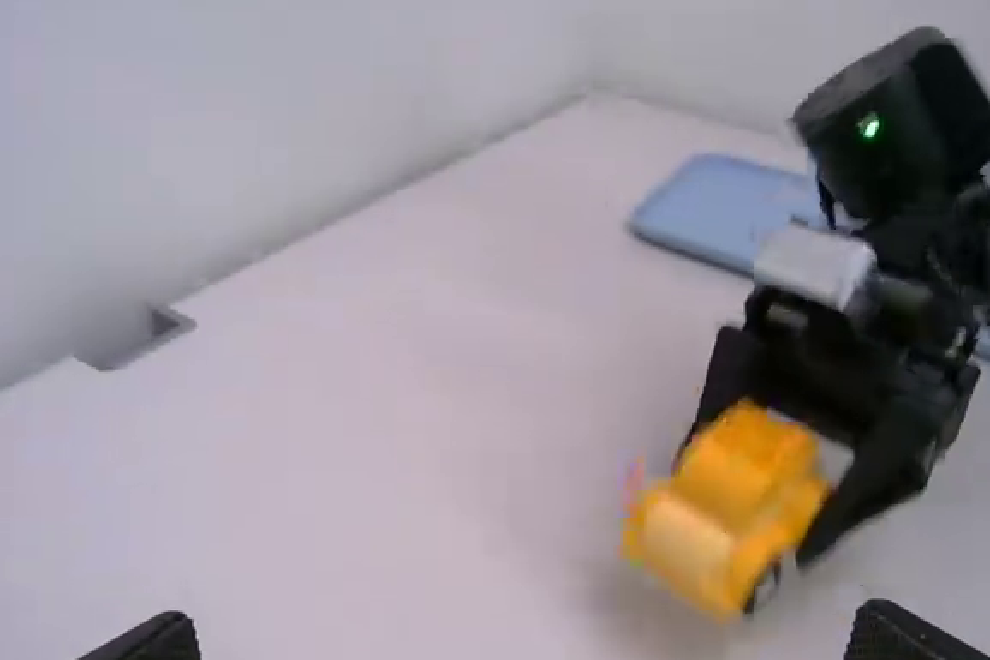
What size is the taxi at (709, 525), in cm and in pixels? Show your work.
Real span ≈ 8.4 cm
Edges: (663, 582), (795, 422)
Span in the image = √((795 − 663)² + (582 − 422)²) = 207 px
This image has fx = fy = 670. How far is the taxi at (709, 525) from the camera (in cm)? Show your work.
Depth = focal length × real span ÷ span in the image = 670 × 8.4 ÷ 207 = 27.2 cm
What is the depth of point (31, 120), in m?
0.350
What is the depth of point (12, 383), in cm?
39.2
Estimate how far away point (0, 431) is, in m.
0.341
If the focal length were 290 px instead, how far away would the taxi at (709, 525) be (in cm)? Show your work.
Depth = focal length × real span ÷ span in the image = 290 × 8.4 ÷ 207 = 11.8 cm
